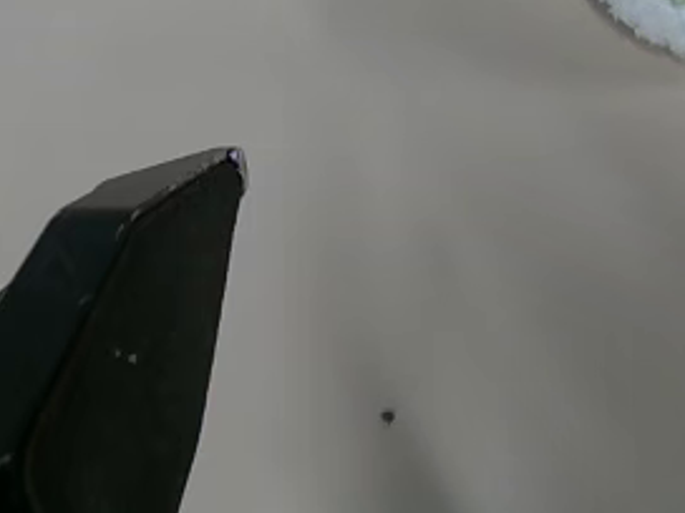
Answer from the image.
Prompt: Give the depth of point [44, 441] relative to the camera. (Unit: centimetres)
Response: 6.6

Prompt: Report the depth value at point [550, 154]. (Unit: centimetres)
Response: 18.5

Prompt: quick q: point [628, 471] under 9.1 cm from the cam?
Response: No.

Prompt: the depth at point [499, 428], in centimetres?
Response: 17.0

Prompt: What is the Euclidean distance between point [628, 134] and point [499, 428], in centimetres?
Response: 5.9

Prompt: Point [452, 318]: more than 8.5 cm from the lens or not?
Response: Yes.

